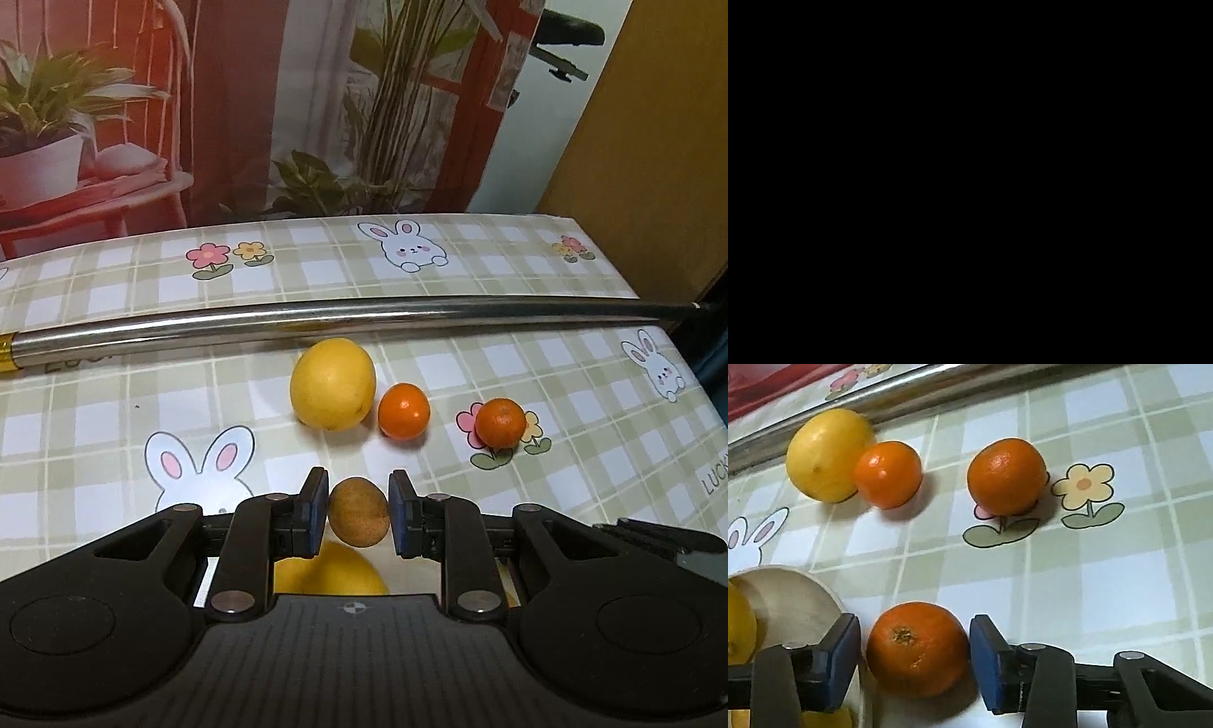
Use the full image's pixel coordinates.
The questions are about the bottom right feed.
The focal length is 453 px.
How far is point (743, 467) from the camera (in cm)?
41.1
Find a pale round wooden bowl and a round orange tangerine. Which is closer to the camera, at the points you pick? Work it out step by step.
Pale round wooden bowl: at (791, 601), depth ≈ 22.6 cm
Round orange tangerine: at (916, 650), depth ≈ 13.1 cm
Compare the depths: 13.1 < 22.6
Closer: round orange tangerine
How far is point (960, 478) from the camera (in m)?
0.249
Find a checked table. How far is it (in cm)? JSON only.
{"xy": [1208, 553], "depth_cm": 14.6}
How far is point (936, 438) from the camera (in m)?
0.286
